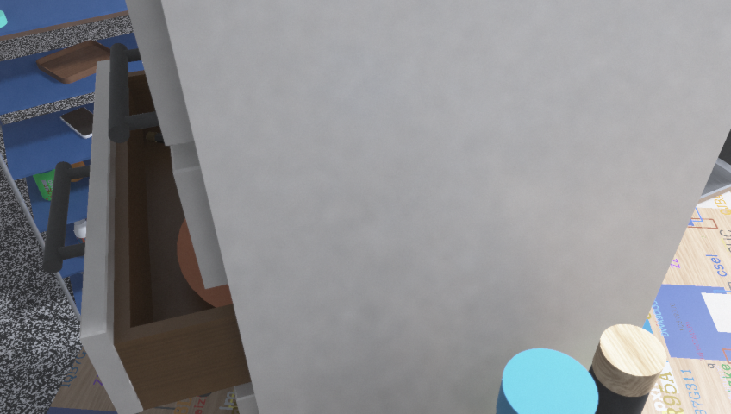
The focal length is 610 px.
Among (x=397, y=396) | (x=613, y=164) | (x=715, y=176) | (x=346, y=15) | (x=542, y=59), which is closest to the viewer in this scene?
(x=346, y=15)

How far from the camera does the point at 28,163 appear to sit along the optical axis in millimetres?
1478

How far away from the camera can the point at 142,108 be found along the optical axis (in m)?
0.522

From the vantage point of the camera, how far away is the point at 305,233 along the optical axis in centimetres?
26.8

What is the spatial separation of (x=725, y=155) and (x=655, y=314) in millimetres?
276

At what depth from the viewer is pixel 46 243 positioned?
0.377 meters

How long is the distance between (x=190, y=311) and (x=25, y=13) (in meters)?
1.230

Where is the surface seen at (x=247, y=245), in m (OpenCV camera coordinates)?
(-0.051, 0.016, 0.262)

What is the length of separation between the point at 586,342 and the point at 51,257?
342mm

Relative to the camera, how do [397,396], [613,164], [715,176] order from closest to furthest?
[613,164], [397,396], [715,176]

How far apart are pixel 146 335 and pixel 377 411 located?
0.154m

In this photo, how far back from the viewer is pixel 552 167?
288mm

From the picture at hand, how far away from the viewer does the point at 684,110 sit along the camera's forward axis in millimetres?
291

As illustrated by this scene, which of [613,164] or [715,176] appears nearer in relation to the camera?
[613,164]

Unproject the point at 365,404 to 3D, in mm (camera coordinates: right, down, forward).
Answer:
(0, 120, 370)

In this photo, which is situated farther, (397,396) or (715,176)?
(715,176)

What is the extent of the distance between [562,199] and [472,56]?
105 mm

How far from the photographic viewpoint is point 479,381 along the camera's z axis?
39.4 centimetres

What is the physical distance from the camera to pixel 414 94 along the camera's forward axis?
23.9 cm

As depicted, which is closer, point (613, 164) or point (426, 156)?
point (426, 156)

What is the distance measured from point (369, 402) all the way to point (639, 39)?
9.74 inches

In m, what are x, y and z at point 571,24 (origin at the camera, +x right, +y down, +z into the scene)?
(0.081, -0.072, 0.240)

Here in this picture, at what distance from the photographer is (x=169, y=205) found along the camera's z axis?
46.2 cm
